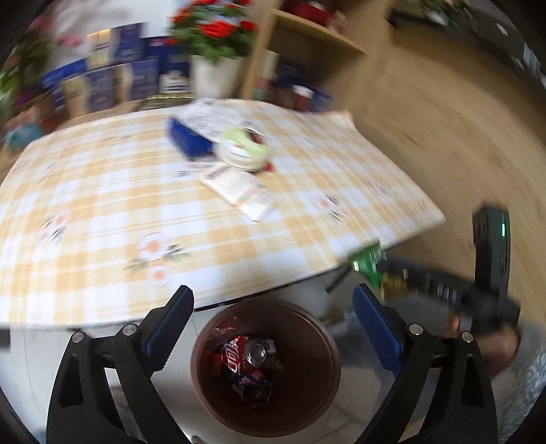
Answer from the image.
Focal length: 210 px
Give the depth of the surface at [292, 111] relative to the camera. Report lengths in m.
Looks like 0.674 metres.
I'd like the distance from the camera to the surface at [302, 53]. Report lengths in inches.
It's roughly 29.6 inches from the lens.
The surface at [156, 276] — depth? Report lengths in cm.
About 19.2 centimetres from the camera.
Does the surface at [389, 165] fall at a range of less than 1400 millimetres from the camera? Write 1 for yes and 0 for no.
1
